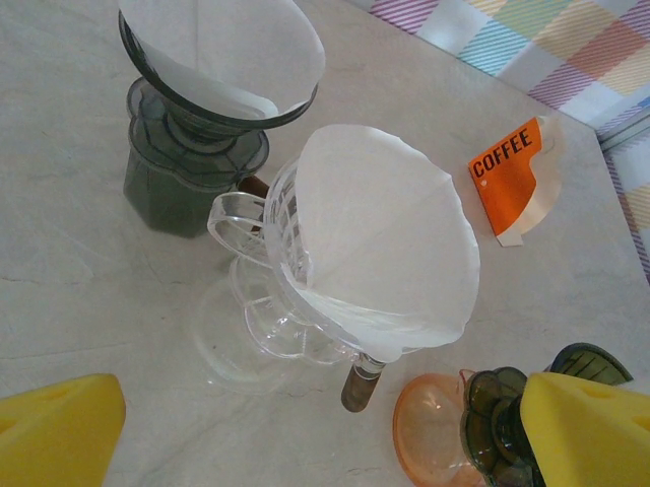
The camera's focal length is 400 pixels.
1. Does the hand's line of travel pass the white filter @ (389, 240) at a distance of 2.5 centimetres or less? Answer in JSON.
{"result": false}
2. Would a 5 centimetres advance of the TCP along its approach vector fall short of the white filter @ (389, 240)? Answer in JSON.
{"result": true}
